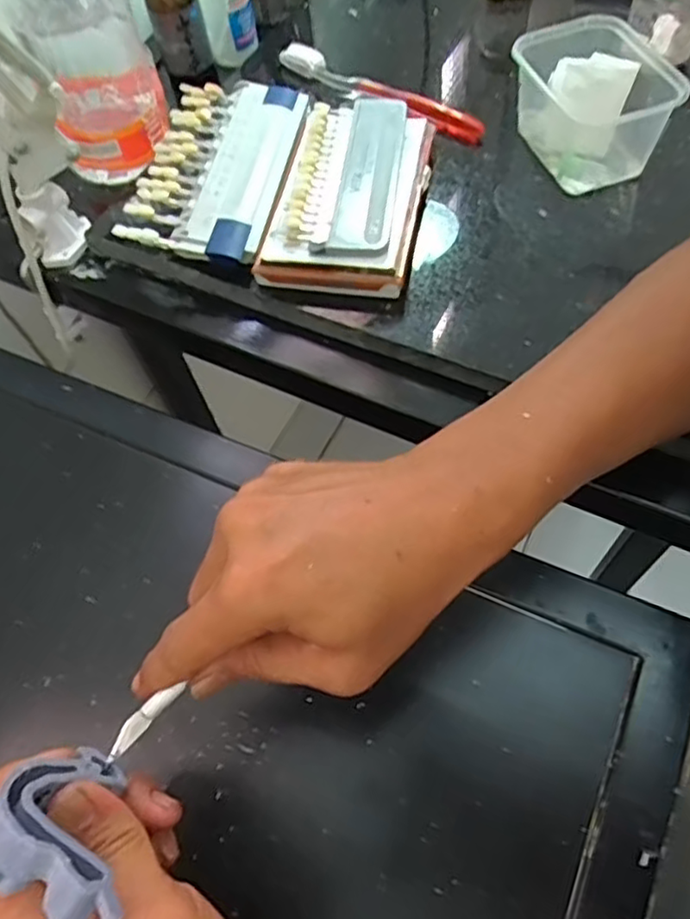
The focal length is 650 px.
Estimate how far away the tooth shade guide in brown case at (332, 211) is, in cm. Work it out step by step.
Edge pixels: (366, 98), (326, 293)
True size parallel to the image plane ≈ 13.3 cm
Size in pixels = √((366 − 326)² + (293 − 98)²) = 199 px
Depth = focal length × true size ÷ size in pixels = 650 × 13.3 ÷ 199 = 43.4 cm
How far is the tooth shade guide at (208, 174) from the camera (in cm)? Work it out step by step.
Edge pixels: (246, 83), (185, 258)
True size parallel to the image plane ≈ 13.2 cm
Size in pixels = √((246 − 185)² + (258 − 83)²) = 185 px
Depth = focal length × true size ÷ size in pixels = 650 × 13.2 ÷ 185 = 46.4 cm
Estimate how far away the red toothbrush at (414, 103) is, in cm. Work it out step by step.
Edge pixels: (281, 51), (483, 138)
True size parallel to the image plane ≈ 17.0 cm
Size in pixels = √((483 − 281)² + (138 − 51)²) = 220 px
Depth = focal length × true size ÷ size in pixels = 650 × 17.0 ÷ 220 = 50.2 cm
